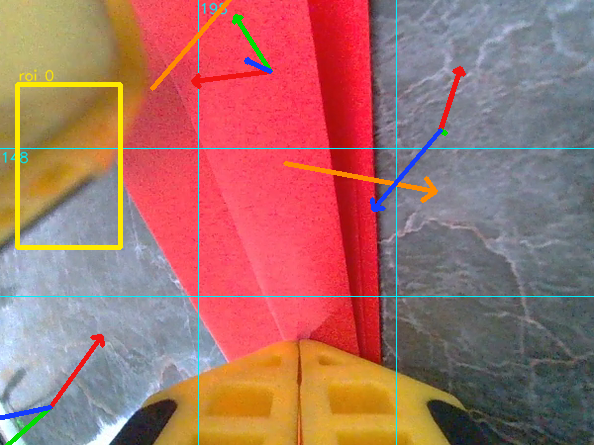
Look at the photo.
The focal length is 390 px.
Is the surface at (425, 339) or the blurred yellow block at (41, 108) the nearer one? the blurred yellow block at (41, 108)
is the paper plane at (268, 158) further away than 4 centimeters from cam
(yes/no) yes
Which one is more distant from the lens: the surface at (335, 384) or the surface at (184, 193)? the surface at (184, 193)
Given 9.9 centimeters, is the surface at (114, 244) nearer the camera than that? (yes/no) no
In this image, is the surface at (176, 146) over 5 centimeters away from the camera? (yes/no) yes
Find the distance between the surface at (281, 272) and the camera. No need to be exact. approximately 9 centimeters
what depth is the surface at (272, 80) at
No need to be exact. approximately 8 centimeters
